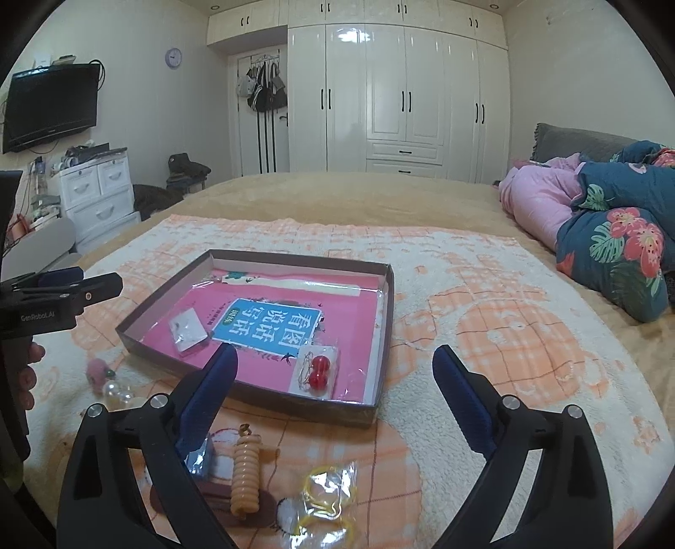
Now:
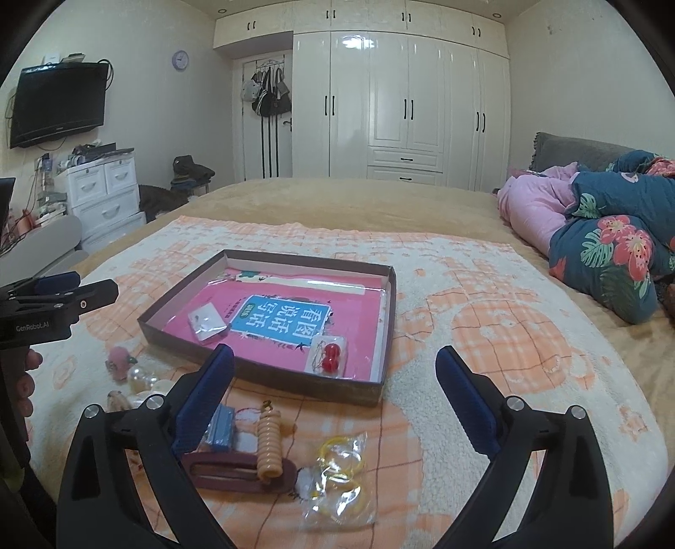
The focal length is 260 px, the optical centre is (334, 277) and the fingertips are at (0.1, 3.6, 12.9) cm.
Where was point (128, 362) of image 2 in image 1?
[105, 376]
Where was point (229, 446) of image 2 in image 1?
[205, 473]
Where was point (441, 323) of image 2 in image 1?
[445, 327]
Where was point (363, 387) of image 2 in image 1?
[353, 411]
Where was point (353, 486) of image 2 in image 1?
[341, 524]
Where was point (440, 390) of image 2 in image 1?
[444, 407]
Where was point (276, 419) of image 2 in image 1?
[254, 446]
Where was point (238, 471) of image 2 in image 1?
[215, 500]
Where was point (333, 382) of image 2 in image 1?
[320, 403]
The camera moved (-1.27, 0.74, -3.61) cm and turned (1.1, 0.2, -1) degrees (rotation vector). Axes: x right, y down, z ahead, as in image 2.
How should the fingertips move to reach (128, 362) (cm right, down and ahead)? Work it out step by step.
Match in image 1: (105, 376)
Lens distortion: too large to triangulate
Depth ≈ 21.2 cm
Right of the camera ≈ -23.3 cm
Down from the camera ≈ 9.6 cm
From the fingertips = (right, down, depth) − fingertips = (-23.3, 9.6, 21.2) − (0.1, 3.6, 12.9) = (-23.4, 6.0, 8.3) cm
Between the fingers? no
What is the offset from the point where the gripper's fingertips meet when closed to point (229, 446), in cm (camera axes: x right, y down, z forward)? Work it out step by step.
Match in image 1: (205, 473)
Lens distortion: too large to triangulate
Depth ≈ 15.5 cm
Right of the camera ≈ -8.0 cm
Down from the camera ≈ 12.8 cm
From the fingertips = (right, down, depth) − fingertips = (-8.0, 12.8, 15.5) − (0.1, 3.6, 12.9) = (-8.1, 9.2, 2.6) cm
Between the fingers? no
